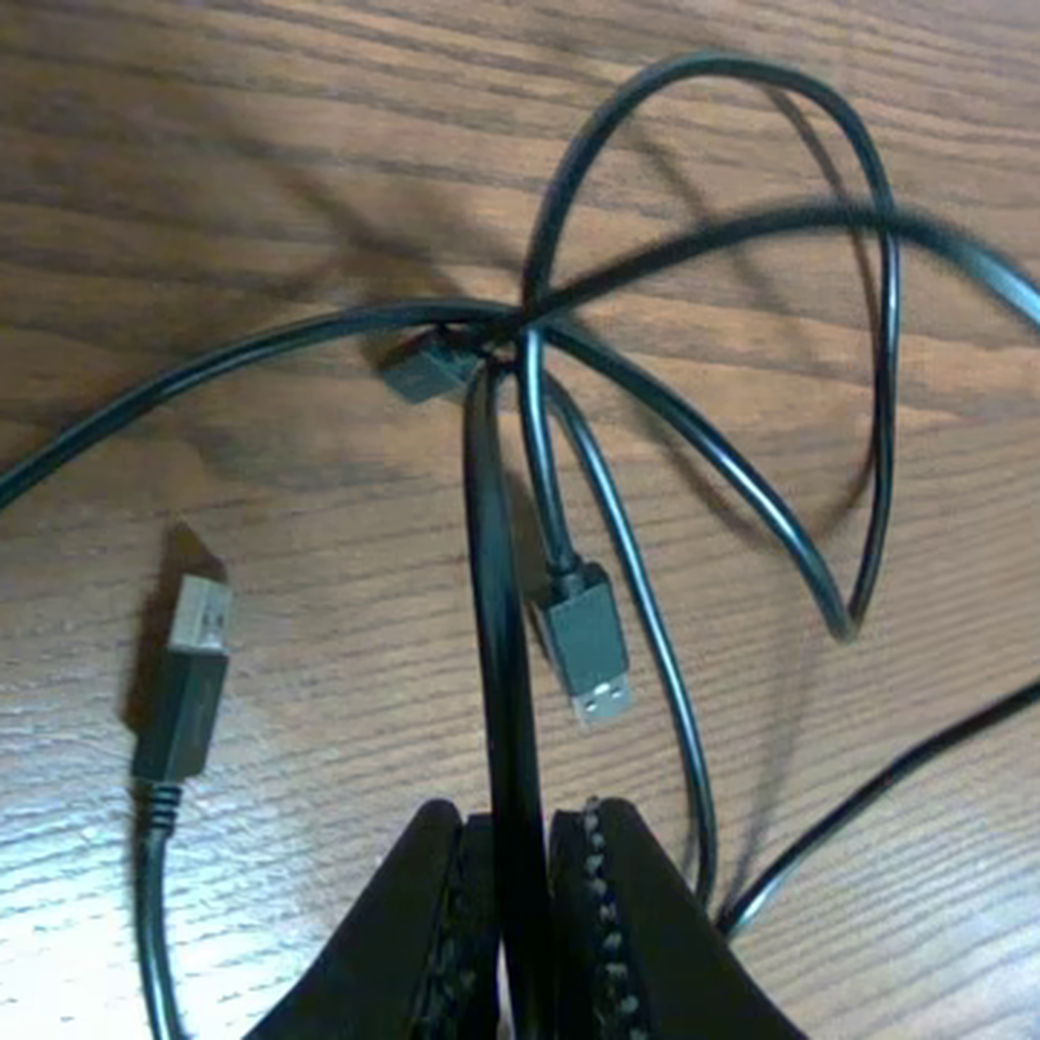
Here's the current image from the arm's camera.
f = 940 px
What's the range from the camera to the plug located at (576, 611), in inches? 7.6 in
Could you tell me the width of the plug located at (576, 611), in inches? 0.7 in
